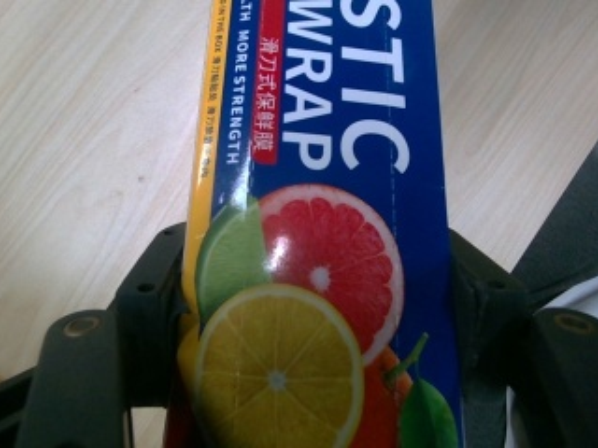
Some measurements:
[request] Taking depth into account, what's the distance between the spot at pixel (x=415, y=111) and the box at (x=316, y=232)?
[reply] 3.8 centimeters
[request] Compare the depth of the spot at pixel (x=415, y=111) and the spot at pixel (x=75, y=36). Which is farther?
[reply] the spot at pixel (x=75, y=36)
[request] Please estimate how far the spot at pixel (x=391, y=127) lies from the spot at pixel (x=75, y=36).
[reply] 21.2 centimeters
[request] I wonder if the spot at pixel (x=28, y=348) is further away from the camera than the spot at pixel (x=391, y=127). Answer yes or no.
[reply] yes
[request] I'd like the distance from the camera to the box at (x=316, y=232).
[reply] 8.2 centimeters
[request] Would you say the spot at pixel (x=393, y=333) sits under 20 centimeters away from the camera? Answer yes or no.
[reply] yes
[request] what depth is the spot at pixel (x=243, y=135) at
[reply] 8.5 centimeters
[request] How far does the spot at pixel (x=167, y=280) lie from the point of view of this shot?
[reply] 7.7 centimeters
